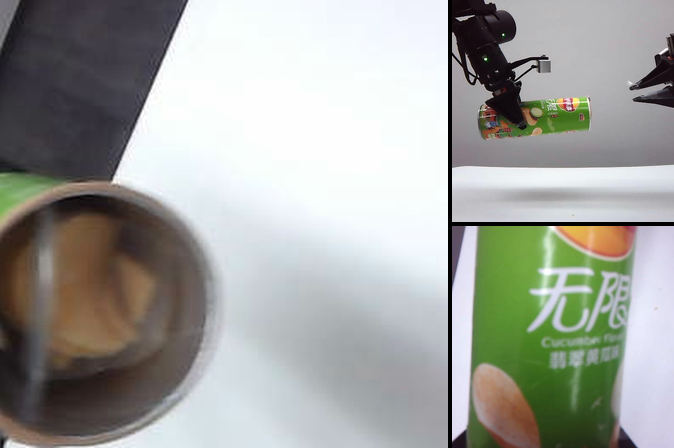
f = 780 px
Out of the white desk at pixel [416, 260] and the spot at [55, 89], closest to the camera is the white desk at pixel [416, 260].
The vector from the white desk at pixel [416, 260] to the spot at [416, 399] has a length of 60 mm.
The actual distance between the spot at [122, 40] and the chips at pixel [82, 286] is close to 2127 mm.
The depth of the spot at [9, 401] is 191 mm.
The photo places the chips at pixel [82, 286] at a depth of 209 mm.
